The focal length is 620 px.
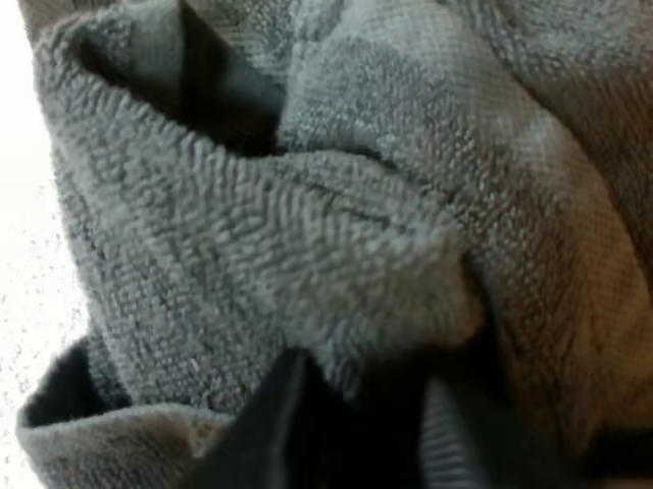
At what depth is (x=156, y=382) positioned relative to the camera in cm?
13.5

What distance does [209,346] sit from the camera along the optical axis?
128 millimetres

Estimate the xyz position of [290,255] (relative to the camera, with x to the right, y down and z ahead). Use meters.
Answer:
(-0.008, 0.000, 0.116)

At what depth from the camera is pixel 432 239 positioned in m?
0.114

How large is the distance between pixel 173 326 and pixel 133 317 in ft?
0.034

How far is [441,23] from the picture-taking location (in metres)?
0.132

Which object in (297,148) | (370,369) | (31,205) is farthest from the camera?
(31,205)

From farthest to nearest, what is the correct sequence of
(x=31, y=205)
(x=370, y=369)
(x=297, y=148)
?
(x=31, y=205), (x=297, y=148), (x=370, y=369)

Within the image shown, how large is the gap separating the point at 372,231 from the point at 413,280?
0.012 metres

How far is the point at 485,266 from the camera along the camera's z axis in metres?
0.122

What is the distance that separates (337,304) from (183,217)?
3.6 centimetres

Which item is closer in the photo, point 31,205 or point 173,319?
point 173,319

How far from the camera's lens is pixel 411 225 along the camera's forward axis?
0.119 meters

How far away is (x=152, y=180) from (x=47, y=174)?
0.521ft

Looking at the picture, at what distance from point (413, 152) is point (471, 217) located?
1.9cm

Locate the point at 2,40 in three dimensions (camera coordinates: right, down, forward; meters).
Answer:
(-0.151, -0.098, 0.285)

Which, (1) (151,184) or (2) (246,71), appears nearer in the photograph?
(1) (151,184)

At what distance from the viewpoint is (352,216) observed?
12.1cm

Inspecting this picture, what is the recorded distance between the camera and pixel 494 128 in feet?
0.419

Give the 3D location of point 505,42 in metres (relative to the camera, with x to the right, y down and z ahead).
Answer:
(0.037, -0.046, 0.136)

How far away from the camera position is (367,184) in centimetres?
12.6

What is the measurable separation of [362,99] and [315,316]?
0.169 ft
